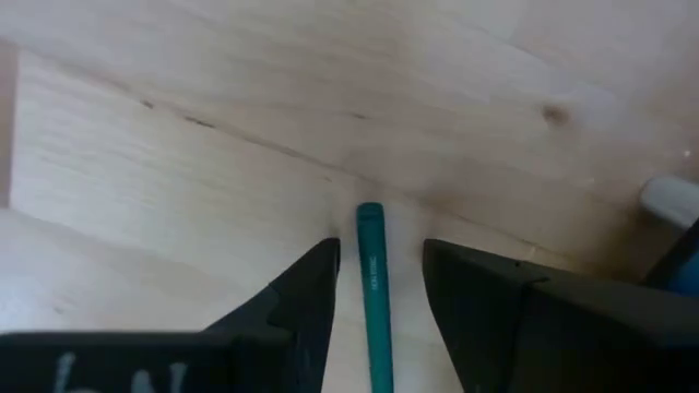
Q: Guess how far the green stick seen at (372, 295) is from the lens. A rough figure will do.
A: 0.11 m.
